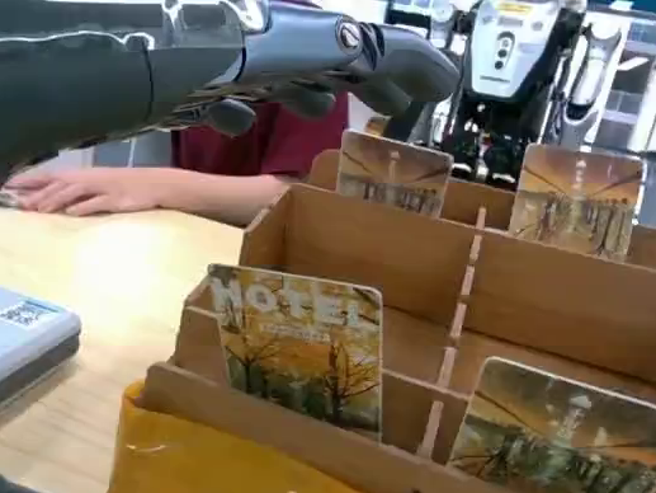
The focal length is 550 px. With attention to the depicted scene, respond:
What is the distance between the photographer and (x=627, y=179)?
256 millimetres

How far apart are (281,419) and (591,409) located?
0.091 meters

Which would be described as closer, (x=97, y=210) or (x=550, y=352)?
(x=550, y=352)

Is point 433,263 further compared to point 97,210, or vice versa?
point 97,210

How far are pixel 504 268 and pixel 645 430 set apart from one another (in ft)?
0.398

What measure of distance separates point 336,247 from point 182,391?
122 millimetres

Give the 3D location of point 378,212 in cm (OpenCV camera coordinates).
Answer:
(2.5, -1.7, 27.1)

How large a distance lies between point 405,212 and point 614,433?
142 millimetres

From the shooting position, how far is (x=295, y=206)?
28.2 centimetres

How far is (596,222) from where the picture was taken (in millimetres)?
258

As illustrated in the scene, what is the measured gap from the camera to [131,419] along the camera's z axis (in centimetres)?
18.4

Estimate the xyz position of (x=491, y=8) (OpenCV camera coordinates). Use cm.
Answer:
(53.9, -78.5, 176.2)

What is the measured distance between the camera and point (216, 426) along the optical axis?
0.596 ft

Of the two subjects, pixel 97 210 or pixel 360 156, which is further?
pixel 97 210

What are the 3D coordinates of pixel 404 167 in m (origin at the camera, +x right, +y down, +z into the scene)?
(0.036, -0.038, 0.258)

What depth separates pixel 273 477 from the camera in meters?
0.177

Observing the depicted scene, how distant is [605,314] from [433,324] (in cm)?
7.9

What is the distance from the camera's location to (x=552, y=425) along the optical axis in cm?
15.3

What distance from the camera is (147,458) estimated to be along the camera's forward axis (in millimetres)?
185

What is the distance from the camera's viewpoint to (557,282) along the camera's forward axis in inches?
9.97

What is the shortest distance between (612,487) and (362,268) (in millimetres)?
151
